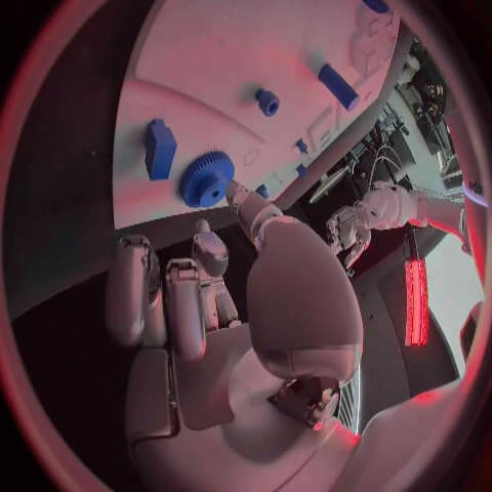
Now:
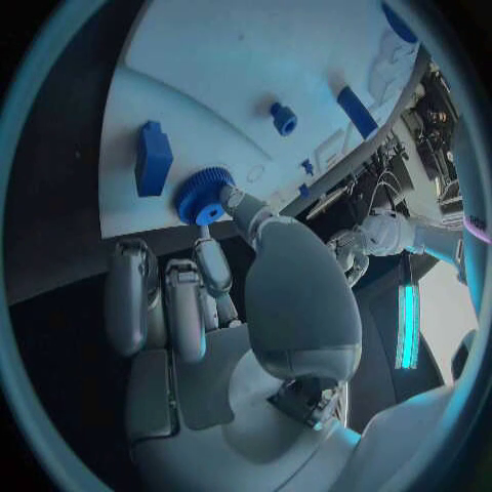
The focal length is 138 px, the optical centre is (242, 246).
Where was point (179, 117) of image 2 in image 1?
[180, 113]
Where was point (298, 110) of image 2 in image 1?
[280, 92]
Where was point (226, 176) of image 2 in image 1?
[224, 160]
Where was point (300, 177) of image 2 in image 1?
[296, 158]
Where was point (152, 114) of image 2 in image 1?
[156, 113]
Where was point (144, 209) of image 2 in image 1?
[152, 198]
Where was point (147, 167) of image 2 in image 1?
[158, 153]
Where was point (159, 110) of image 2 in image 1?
[163, 109]
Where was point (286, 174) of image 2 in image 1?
[281, 155]
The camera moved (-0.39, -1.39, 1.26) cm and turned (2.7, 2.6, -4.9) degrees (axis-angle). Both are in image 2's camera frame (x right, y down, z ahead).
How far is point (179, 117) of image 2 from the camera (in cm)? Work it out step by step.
In image 1: (180, 113)
Lens distortion: too large to triangulate
Depth by eye ≈ 5.7 cm
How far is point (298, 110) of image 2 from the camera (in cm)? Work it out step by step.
In image 1: (280, 92)
Lens distortion: too large to triangulate
Depth by eye ≈ 8.0 cm
